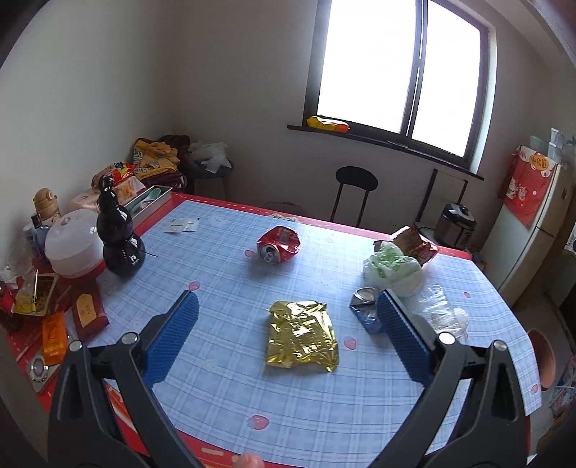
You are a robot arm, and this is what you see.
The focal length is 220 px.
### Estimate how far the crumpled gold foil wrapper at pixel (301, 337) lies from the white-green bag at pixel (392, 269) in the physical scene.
approx. 22.1 cm

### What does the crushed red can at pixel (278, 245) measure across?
approx. 10.6 cm

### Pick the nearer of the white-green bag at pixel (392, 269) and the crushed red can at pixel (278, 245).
the white-green bag

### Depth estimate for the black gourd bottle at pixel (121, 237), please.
approx. 34.5 cm

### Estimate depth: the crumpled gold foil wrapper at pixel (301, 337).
approx. 32.8 cm

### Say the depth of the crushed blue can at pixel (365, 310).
approx. 40.3 cm

